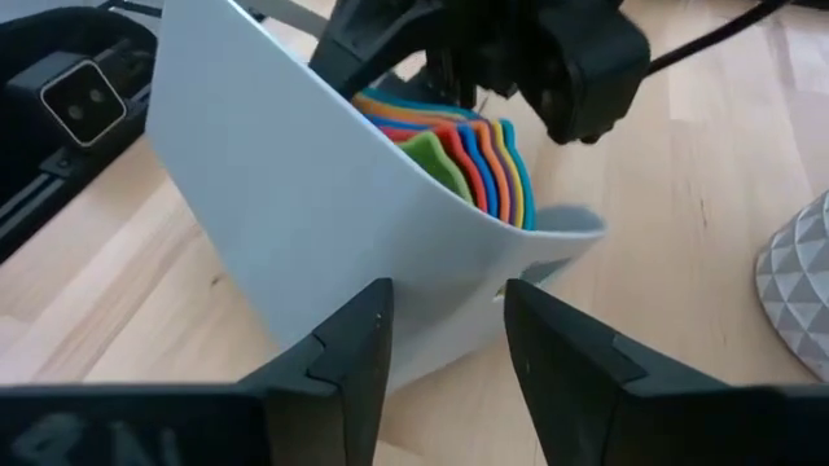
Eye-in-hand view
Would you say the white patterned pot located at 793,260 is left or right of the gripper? right
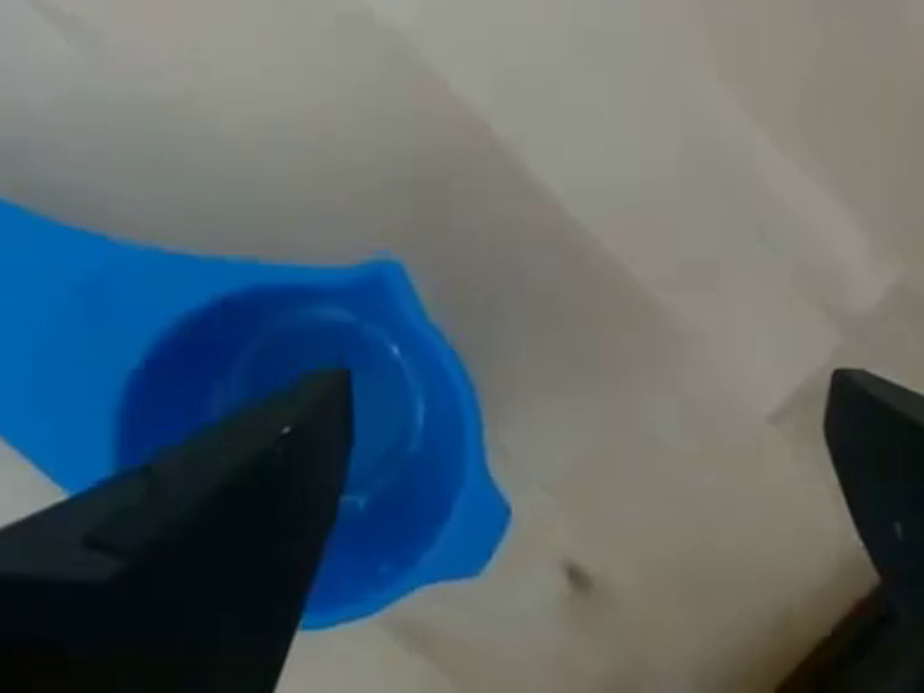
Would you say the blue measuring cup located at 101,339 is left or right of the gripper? left
